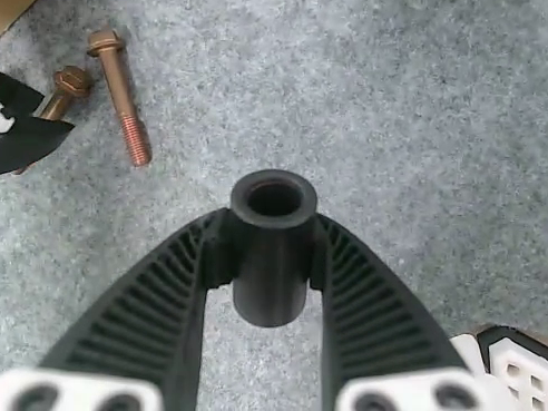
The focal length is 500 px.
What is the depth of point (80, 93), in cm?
27.8
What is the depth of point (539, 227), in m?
0.225
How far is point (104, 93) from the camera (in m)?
0.285
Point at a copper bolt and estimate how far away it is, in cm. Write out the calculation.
Location: (105, 42)
Edge pixels: (101, 30), (134, 165)
Size in the image = √((134 − 101)² + (165 − 30)²) = 139 px
Physical size ≈ 7.4 cm
Depth = focal length × physical size ÷ size in the image = 500 × 7.4 ÷ 139 = 26.6 cm
